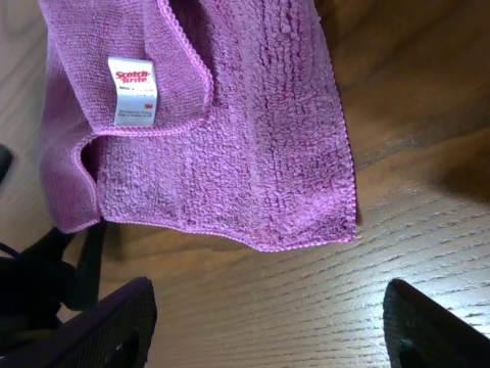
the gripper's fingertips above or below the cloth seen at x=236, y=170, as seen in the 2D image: below
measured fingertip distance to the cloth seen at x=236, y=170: 0.08 meters
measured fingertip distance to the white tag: 0.13 meters
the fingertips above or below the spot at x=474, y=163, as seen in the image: below
